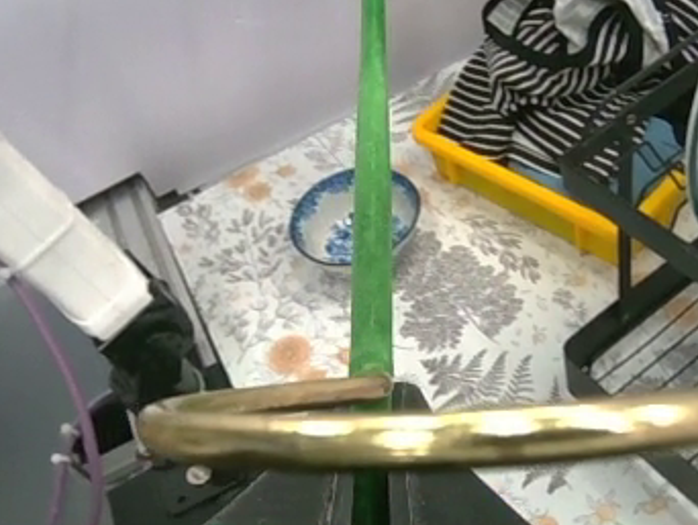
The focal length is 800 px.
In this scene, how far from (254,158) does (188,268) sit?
201 mm

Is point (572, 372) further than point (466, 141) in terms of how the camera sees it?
No

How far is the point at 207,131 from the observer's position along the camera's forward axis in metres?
0.92

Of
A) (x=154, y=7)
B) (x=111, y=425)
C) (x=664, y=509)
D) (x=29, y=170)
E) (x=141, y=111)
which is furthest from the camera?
(x=141, y=111)

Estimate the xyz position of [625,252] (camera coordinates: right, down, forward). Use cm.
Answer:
(18.4, -0.7, 52.6)

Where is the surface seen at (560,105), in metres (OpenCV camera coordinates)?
(0.178, -0.132, 0.672)

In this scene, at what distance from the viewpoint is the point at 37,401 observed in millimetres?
749

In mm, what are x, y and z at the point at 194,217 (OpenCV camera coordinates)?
(-162, -47, 859)

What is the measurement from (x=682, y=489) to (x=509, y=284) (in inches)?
9.29

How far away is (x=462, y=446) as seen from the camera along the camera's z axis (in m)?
0.07

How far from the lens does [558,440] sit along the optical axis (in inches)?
2.88

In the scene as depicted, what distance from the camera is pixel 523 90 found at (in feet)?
2.20

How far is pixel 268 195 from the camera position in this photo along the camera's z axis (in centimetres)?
85.0

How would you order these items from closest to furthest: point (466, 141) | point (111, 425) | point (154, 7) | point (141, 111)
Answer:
point (111, 425)
point (466, 141)
point (154, 7)
point (141, 111)

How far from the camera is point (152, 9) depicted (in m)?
0.81

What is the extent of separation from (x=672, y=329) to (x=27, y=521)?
547mm

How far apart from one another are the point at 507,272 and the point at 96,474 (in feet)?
1.27

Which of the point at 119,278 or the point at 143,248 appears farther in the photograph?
the point at 143,248

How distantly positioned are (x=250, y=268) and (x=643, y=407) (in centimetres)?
72.4

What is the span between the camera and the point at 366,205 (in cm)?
15.0

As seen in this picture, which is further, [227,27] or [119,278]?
[227,27]

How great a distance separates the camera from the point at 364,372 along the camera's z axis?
12.4 cm

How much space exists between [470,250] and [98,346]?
13.11 inches
